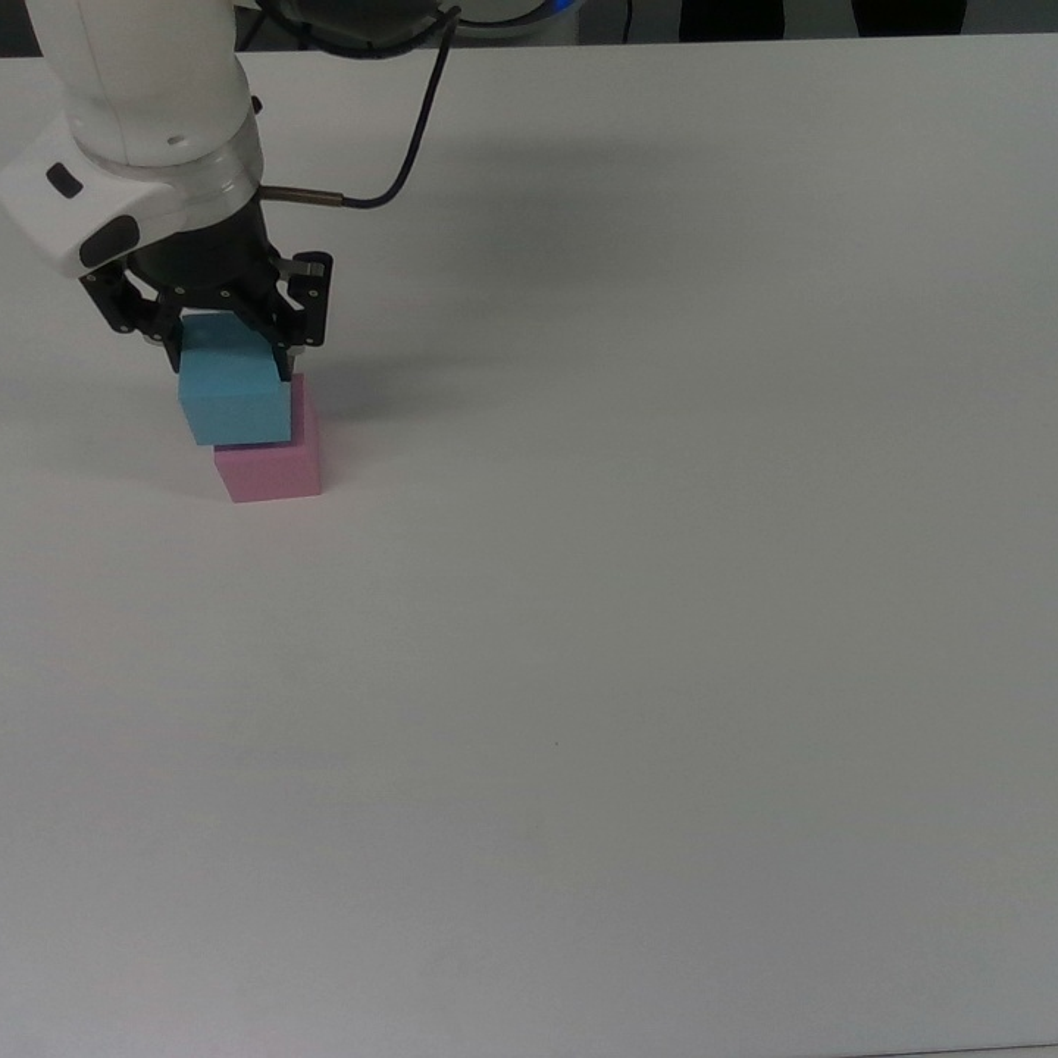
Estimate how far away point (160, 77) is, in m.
0.574
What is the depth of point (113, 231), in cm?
63.3
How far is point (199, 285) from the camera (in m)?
0.710
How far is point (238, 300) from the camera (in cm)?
75.1
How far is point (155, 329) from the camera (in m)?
0.789
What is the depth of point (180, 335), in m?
0.823
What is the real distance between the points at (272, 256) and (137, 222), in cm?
12.0
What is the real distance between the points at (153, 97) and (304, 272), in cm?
17.8
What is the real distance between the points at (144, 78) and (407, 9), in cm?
13.1
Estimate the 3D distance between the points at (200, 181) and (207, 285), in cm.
8.6
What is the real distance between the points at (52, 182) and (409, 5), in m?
0.192
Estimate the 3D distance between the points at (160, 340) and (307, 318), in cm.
10.4
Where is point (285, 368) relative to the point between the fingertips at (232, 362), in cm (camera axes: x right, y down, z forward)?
3.6, 0.5, -0.9
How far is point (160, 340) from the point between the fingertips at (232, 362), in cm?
4.9
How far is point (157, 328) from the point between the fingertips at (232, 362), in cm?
6.2
